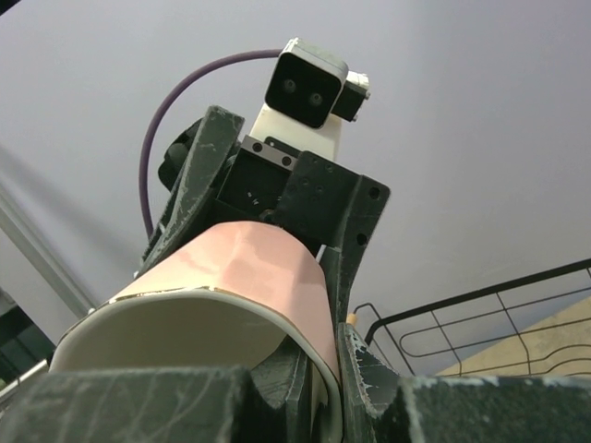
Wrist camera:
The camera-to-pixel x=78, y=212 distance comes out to 78.3cm.
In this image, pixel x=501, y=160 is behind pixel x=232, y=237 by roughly 50.6cm.
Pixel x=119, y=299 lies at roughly 10.7cm from the camera.
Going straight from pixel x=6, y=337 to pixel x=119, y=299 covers 120.0cm.
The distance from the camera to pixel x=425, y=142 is 65.7cm.
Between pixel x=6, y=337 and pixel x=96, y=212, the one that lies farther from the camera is pixel x=6, y=337.
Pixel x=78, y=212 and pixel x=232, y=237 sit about 74.5cm from each other.
